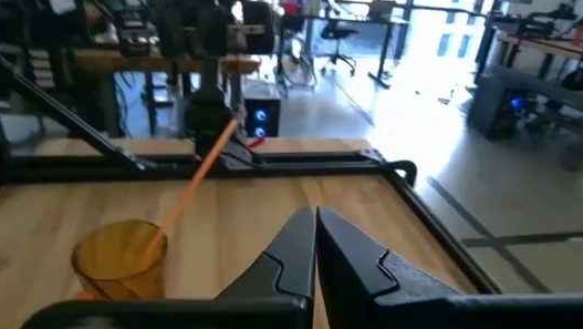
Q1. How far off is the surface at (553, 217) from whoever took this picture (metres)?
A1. 2.166

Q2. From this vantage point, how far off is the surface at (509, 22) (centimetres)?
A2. 334.4

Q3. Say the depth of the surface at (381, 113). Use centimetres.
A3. 350.5

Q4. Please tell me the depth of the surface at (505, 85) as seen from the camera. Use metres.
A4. 2.949

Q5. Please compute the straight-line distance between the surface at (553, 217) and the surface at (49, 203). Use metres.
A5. 2.534

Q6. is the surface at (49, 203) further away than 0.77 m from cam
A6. No

